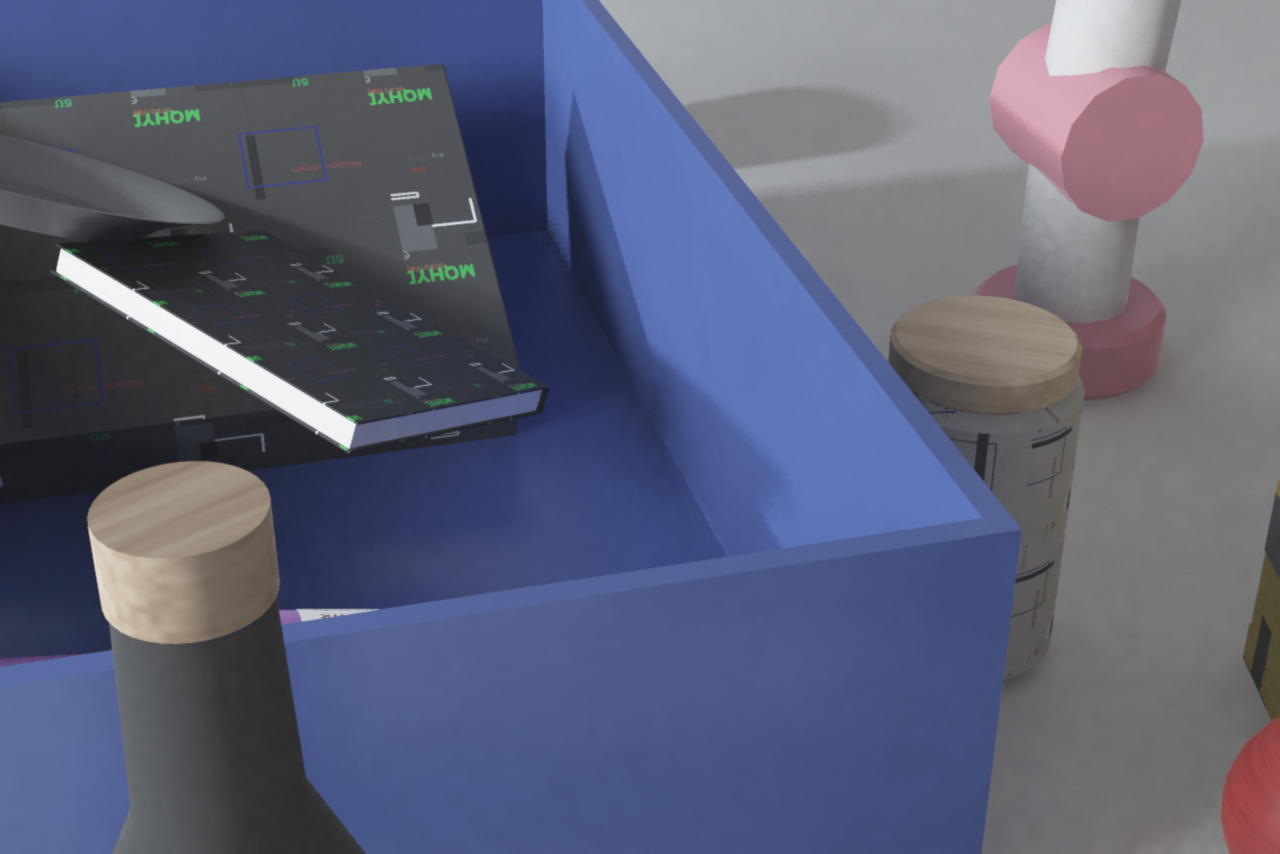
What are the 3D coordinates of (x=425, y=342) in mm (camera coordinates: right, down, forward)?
(-92, -36, 830)

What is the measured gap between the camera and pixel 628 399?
95.9cm

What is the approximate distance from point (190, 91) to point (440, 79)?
4.92 inches

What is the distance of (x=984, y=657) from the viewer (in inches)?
22.76

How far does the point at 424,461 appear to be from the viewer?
0.908 metres

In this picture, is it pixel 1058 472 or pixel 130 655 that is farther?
pixel 1058 472

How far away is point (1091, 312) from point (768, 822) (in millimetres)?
452

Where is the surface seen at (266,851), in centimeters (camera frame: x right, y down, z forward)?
(-6.7, 7.6, 34.6)

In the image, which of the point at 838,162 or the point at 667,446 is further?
the point at 838,162

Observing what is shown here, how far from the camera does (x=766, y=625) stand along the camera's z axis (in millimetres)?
550

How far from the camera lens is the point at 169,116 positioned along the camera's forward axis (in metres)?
0.954

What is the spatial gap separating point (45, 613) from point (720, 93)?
68.4 centimetres

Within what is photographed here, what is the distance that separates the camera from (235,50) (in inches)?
40.57

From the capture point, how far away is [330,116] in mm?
966

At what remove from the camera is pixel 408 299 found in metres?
0.908

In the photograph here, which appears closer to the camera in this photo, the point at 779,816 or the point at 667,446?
the point at 779,816

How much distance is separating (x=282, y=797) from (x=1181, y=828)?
44.4 cm
